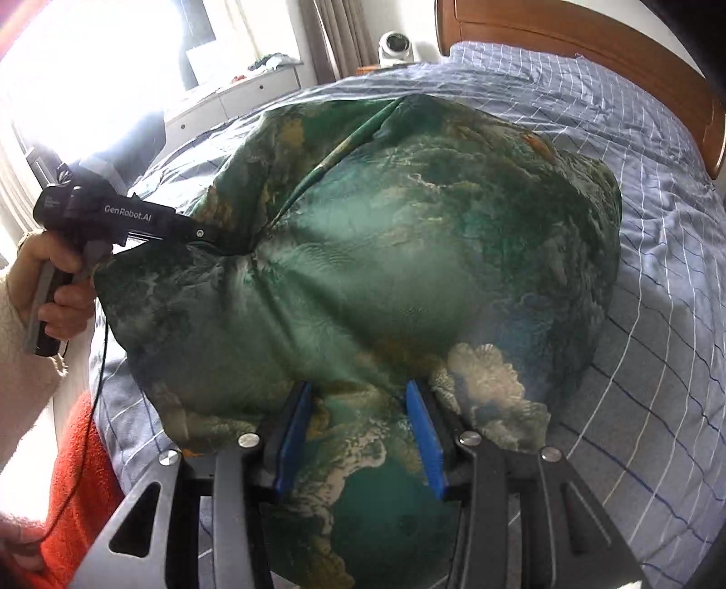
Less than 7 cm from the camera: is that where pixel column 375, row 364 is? no
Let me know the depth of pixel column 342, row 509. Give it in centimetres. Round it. 9
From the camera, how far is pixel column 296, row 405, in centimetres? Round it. 10
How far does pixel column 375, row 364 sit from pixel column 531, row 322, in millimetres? 76
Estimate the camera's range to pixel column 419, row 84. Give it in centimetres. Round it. 56
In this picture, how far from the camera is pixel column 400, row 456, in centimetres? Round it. 10
